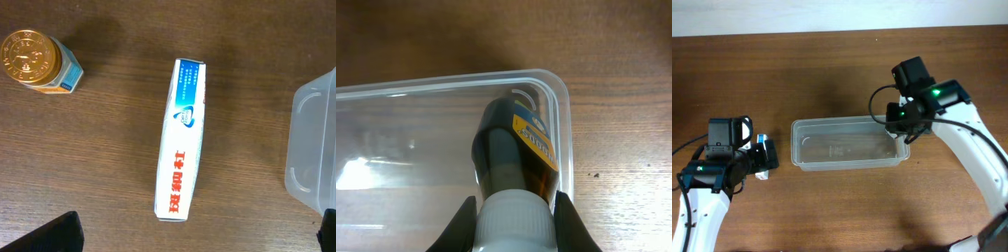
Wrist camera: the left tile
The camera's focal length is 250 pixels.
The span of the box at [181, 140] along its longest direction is 0.122 metres.
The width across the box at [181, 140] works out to 0.031 metres.
